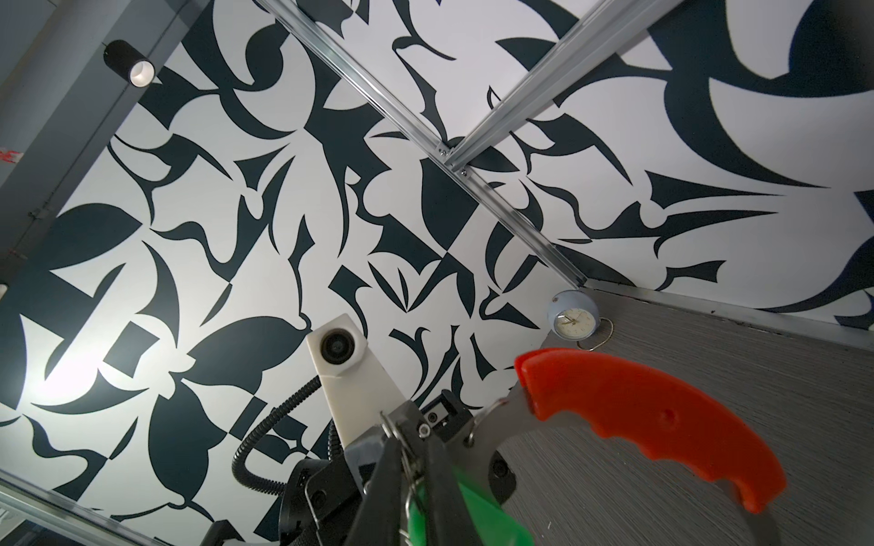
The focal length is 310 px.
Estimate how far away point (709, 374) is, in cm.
40.3
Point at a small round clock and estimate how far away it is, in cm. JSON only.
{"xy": [571, 313], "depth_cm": 56.4}
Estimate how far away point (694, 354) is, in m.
0.431
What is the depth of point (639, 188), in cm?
39.3
